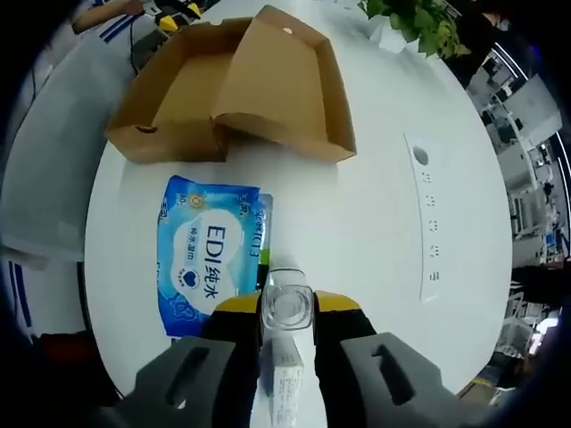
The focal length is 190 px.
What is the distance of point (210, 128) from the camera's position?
156 millimetres

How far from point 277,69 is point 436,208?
0.339 meters

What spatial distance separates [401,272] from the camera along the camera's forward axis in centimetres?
22.0

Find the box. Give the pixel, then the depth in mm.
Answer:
(178,98), 245 mm

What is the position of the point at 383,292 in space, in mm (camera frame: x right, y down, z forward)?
(130, 110, 212)

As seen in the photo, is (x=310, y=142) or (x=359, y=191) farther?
(x=359, y=191)

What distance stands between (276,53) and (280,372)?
0.400m

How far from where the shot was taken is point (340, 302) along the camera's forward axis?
0.091 meters

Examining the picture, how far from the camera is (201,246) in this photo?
0.171m

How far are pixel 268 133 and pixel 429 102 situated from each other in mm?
476

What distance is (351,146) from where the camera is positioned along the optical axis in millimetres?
204

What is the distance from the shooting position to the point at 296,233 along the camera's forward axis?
219mm

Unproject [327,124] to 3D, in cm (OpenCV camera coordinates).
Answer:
(5.9, -12.4, 24.3)

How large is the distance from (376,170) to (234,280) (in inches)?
9.33

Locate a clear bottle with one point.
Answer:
(287,308)

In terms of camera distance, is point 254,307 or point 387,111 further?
point 387,111

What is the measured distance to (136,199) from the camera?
20.6cm

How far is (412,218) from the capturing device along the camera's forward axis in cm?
24.0
